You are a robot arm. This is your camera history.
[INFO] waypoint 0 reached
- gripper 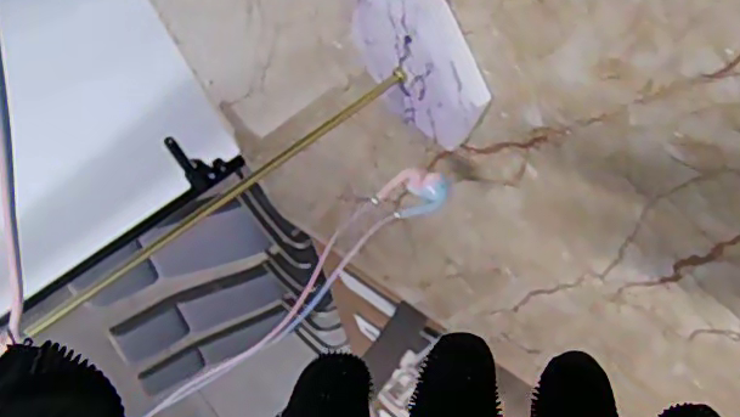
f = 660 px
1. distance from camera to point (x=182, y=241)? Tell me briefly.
Looks like 36.8 inches.
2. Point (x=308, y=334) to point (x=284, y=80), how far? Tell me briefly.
The distance is about 12.8 inches.
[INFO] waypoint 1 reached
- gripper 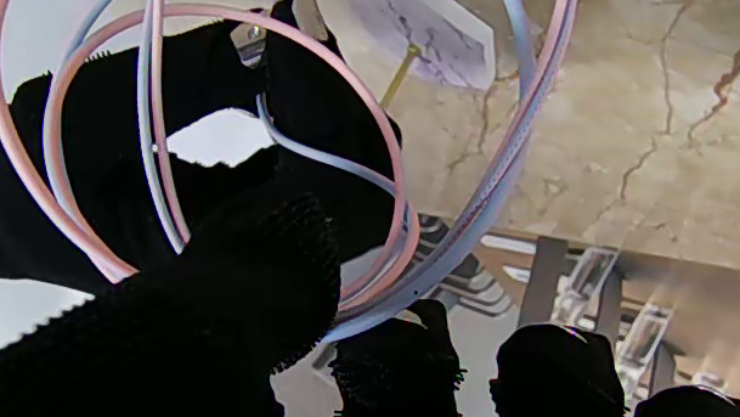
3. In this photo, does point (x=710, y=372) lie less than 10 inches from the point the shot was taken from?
No.
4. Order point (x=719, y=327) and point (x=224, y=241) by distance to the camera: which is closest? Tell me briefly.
Point (x=224, y=241) is the nearer one.
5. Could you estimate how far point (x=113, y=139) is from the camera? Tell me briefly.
Its depth is about 8.1 inches.
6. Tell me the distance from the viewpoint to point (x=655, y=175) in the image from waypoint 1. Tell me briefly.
Its depth is about 16.6 inches.
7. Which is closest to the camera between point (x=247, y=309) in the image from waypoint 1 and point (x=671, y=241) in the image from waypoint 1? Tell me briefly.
Point (x=247, y=309) in the image from waypoint 1 is in front.
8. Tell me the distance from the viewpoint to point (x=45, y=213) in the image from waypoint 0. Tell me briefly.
Close to 59.3 inches.
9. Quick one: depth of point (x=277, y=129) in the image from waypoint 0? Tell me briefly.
About 26.3 inches.
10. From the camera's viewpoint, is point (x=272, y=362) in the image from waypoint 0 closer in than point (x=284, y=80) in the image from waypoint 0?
No.
